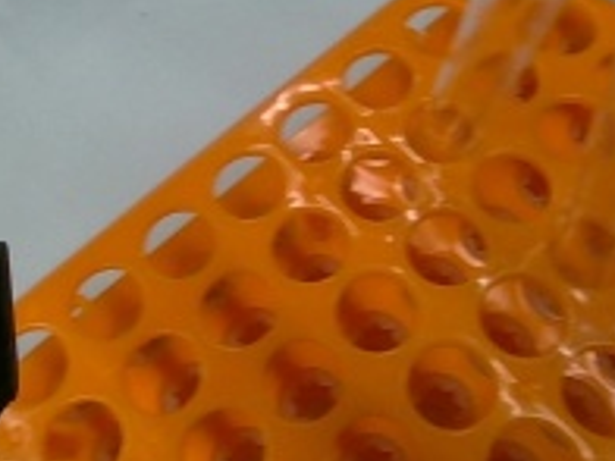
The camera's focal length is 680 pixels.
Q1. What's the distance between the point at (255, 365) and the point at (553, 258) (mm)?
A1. Approx. 70 millimeters

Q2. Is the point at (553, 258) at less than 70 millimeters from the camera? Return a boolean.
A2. False

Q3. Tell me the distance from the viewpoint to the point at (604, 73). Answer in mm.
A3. Approx. 174 millimeters

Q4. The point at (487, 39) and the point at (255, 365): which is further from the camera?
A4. The point at (487, 39)

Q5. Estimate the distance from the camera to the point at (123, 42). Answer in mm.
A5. Approx. 253 millimeters

